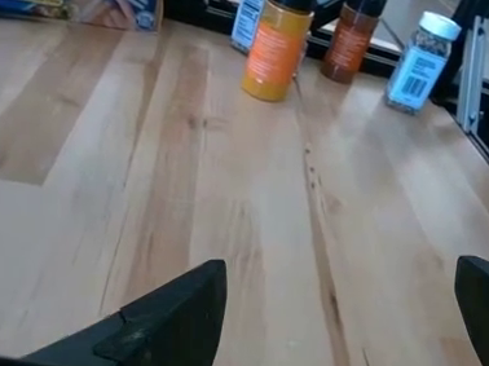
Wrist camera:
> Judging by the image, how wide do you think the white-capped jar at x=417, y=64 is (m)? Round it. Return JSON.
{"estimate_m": 0.04}
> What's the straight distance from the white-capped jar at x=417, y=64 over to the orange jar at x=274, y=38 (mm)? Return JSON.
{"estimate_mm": 177}
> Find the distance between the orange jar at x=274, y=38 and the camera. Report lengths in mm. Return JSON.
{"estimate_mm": 379}
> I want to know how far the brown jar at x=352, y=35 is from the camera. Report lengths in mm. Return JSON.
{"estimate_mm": 480}
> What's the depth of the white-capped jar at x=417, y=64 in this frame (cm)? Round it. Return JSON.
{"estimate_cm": 47}
